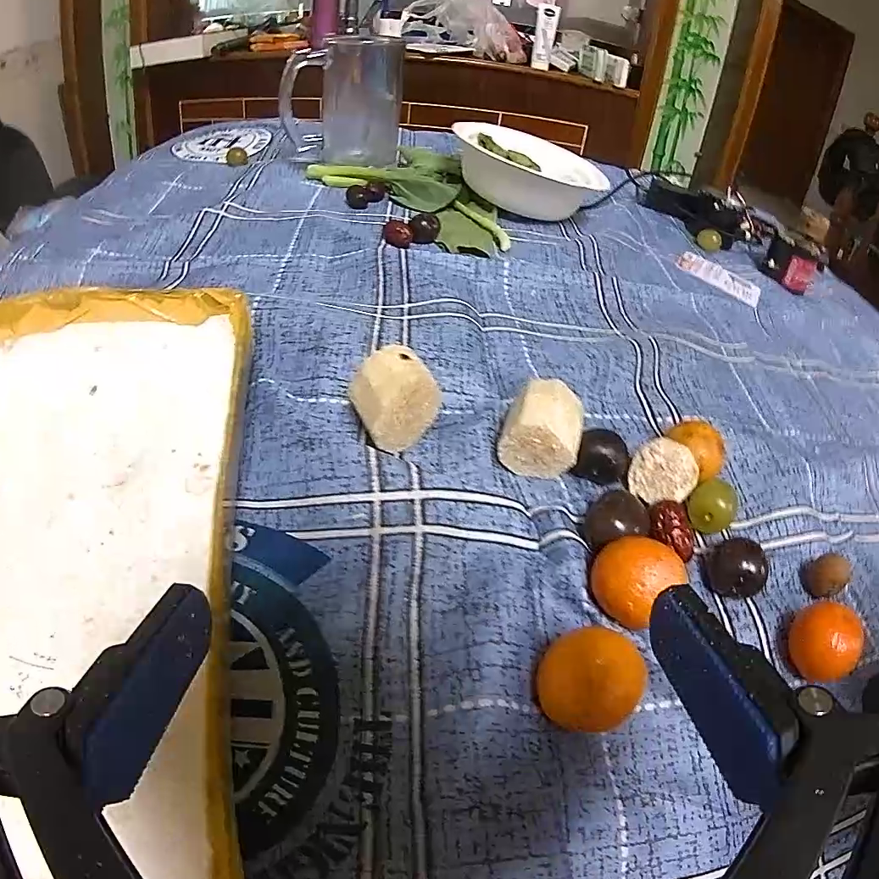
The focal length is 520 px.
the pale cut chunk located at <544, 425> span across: 0.034 meters
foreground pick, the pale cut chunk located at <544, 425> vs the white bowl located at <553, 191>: the pale cut chunk
